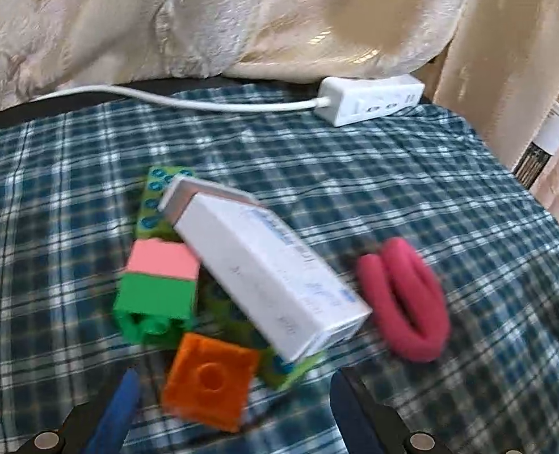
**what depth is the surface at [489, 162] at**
The depth is 402 mm.

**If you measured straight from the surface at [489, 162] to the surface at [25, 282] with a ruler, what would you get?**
roughly 503 mm

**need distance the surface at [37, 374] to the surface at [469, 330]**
Estimated: 248 mm.

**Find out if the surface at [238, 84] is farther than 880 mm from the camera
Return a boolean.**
false

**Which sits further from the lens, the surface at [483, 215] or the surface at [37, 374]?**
The surface at [483, 215] lies farther out.

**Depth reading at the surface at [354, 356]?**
The depth is 168 mm.

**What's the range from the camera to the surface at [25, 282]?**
Roughly 154 mm.

